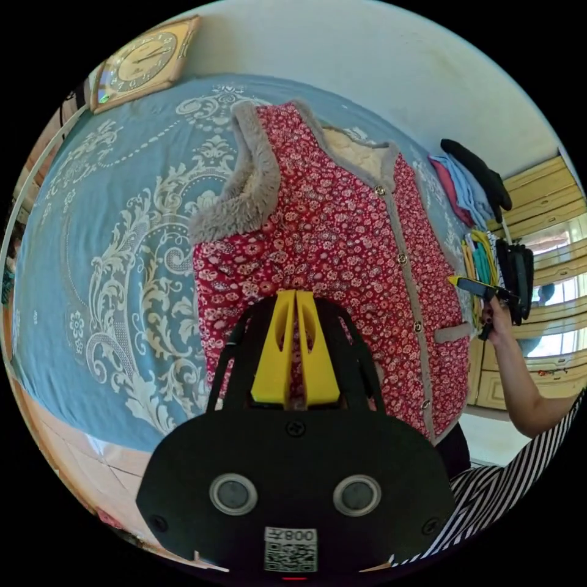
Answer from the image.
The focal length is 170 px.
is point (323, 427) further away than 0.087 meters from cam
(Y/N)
N

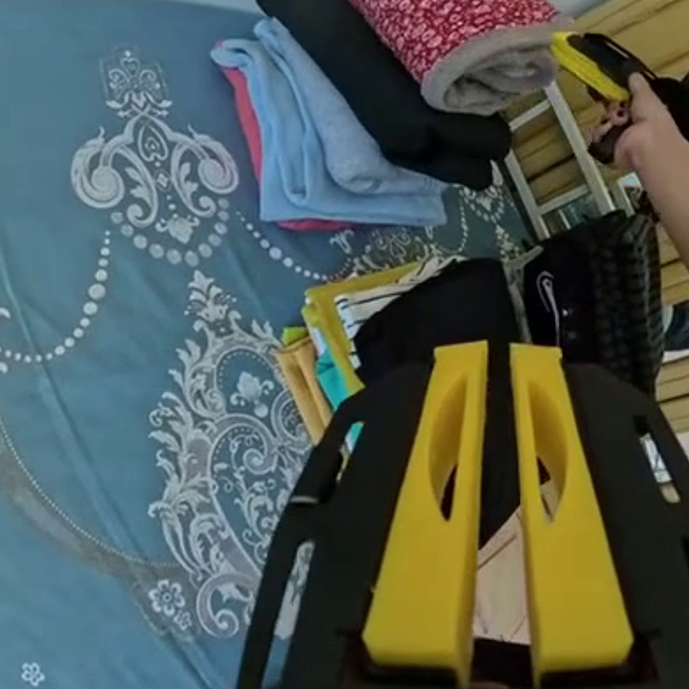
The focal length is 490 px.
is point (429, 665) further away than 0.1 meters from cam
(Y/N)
N

